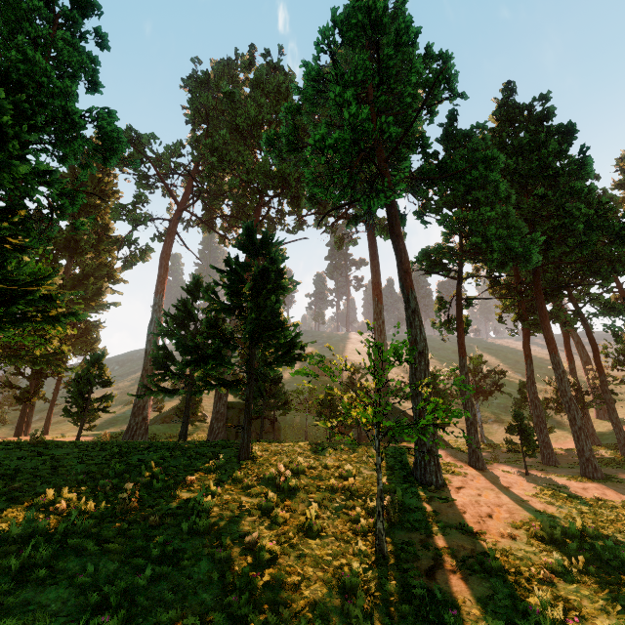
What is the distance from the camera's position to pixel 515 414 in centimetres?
1909

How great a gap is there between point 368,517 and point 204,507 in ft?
15.9

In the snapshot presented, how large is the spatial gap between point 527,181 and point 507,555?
1007 inches

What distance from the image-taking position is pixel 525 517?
10523 millimetres

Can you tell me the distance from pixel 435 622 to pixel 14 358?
88.1 feet

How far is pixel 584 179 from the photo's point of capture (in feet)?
77.9

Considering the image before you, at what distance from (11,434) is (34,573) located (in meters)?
59.0

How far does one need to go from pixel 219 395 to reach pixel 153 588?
22973mm

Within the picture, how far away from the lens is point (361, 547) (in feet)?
24.6

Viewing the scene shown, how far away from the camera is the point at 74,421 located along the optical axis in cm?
2569

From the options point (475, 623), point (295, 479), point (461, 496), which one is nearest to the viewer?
point (475, 623)

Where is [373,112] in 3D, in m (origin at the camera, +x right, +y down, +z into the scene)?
(4.15, -13.58, 21.25)

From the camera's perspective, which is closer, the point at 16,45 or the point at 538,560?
the point at 538,560

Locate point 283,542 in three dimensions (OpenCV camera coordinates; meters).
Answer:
(-0.71, 5.66, 7.69)

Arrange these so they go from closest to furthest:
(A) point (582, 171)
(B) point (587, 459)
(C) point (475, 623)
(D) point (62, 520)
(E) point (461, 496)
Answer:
(C) point (475, 623), (D) point (62, 520), (E) point (461, 496), (B) point (587, 459), (A) point (582, 171)

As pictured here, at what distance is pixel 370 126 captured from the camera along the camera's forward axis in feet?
49.4

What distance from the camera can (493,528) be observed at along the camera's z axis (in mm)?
9414

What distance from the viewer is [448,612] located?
5.33m

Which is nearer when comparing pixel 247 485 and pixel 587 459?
pixel 247 485

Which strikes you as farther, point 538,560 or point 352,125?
point 352,125

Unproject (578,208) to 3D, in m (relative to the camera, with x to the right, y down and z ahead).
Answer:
(17.96, -7.02, 21.09)

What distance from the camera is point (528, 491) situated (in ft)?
46.0

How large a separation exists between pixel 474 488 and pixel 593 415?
36.8 metres
